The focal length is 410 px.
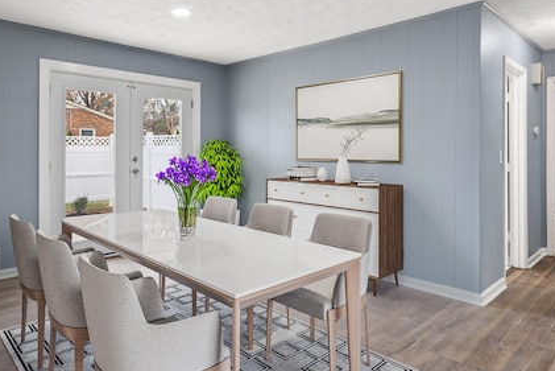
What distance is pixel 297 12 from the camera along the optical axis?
3.61 m

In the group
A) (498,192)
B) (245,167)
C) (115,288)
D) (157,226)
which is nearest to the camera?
(115,288)

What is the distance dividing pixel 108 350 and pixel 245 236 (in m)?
1.18

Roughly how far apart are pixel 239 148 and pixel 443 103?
276 cm

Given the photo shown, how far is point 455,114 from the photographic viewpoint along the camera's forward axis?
375cm

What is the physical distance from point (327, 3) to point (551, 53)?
131 inches

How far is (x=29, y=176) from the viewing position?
3826mm

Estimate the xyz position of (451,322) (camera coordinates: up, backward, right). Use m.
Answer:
(-1.00, -3.31, 1.26)

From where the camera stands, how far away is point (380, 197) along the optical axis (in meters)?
3.82

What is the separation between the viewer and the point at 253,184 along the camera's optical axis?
558 cm

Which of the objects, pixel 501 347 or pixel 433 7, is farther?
pixel 433 7

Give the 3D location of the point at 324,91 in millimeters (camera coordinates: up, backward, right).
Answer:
(1061, -4681, 517)

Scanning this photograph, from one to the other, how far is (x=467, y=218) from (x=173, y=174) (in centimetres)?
260

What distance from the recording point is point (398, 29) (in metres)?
4.04

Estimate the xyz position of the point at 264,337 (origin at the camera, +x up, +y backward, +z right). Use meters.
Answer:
(-1.01, -2.84, -0.10)

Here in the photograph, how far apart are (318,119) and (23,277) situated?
342 cm

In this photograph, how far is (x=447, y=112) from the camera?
380 centimetres

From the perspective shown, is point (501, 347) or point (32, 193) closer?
point (501, 347)

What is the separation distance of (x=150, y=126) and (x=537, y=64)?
14.7 feet

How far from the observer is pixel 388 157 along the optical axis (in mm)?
4216

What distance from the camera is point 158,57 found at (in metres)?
4.90

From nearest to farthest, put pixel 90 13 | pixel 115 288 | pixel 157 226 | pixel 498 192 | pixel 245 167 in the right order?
pixel 115 288
pixel 157 226
pixel 90 13
pixel 498 192
pixel 245 167

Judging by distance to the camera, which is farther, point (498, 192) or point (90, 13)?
point (498, 192)
